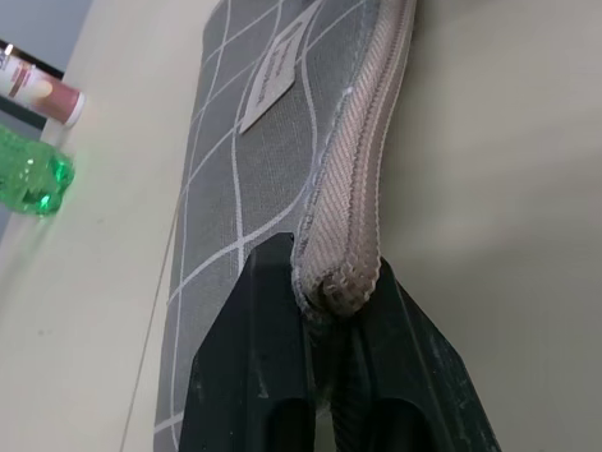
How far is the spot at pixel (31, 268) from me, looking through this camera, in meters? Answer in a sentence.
In this image, the depth of the spot at pixel (31, 268) is roughly 0.41 meters.
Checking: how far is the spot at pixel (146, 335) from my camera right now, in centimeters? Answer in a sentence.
The spot at pixel (146, 335) has a depth from the camera of 22 centimeters.
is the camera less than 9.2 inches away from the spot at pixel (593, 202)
yep
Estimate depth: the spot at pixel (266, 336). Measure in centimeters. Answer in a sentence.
The distance from the camera to the spot at pixel (266, 336) is 7 centimeters.
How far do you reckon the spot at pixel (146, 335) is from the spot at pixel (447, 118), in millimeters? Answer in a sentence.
The Euclidean distance from the spot at pixel (146, 335) to the spot at pixel (447, 118) measures 159 millimeters.
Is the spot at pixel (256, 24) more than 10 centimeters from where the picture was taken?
yep
